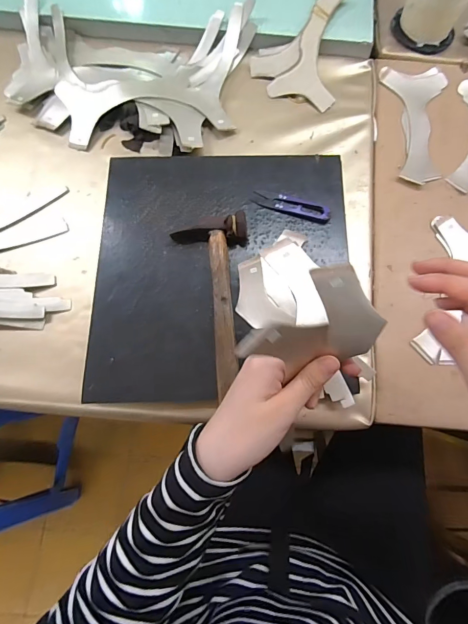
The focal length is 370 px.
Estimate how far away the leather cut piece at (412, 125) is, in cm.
52.6
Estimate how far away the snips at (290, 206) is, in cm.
45.2
